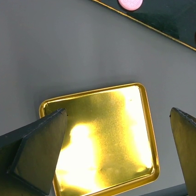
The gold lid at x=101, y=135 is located 0.16 metres from the end effector's fingertips.
